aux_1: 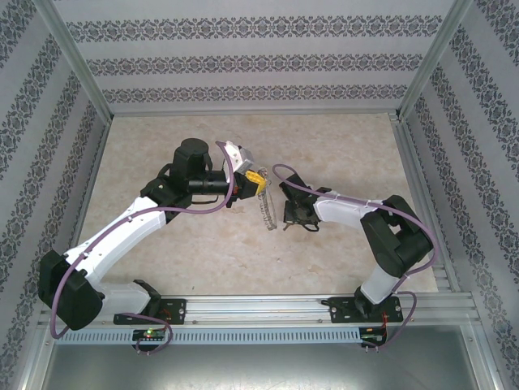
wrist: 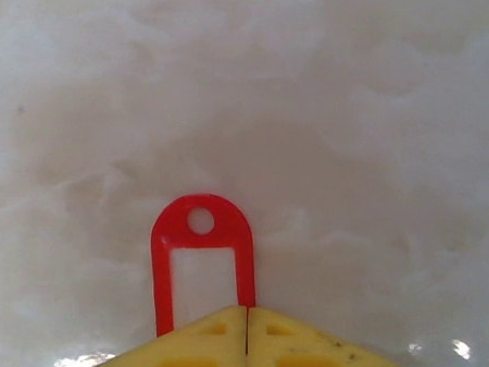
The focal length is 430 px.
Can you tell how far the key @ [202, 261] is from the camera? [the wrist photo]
Roughly 95 millimeters.
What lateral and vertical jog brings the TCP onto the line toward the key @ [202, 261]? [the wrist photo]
Left 10 millimeters, then up 12 millimeters.
